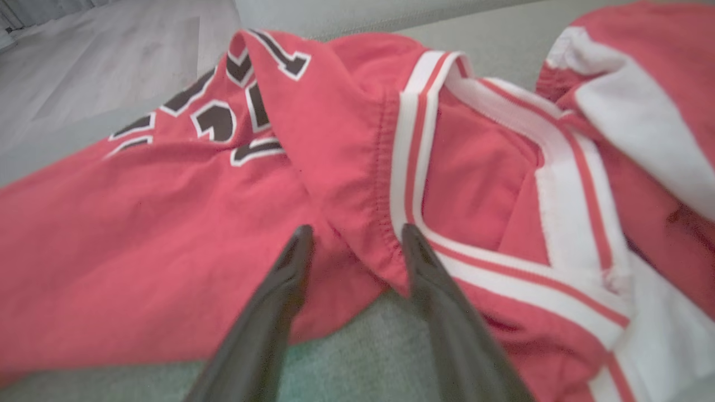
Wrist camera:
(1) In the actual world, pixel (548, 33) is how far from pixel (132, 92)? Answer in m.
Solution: 1.440 metres.
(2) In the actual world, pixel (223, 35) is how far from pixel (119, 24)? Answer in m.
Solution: 1.099 metres.
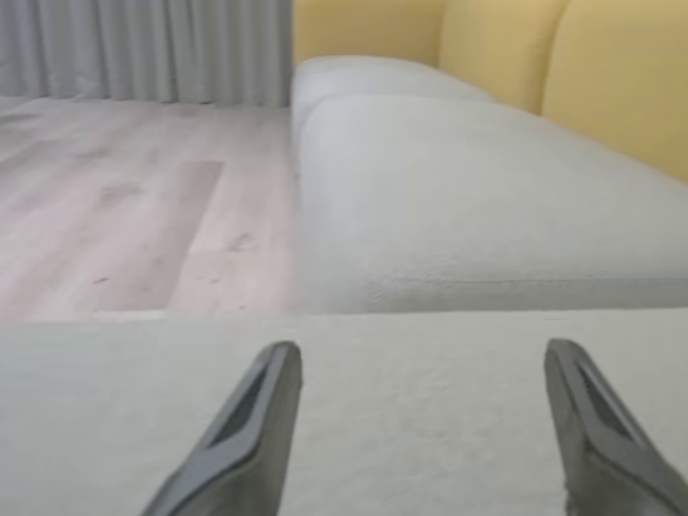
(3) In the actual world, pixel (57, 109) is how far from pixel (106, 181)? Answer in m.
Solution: 1.360 metres.
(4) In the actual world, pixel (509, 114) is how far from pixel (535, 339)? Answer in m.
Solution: 1.098 metres.
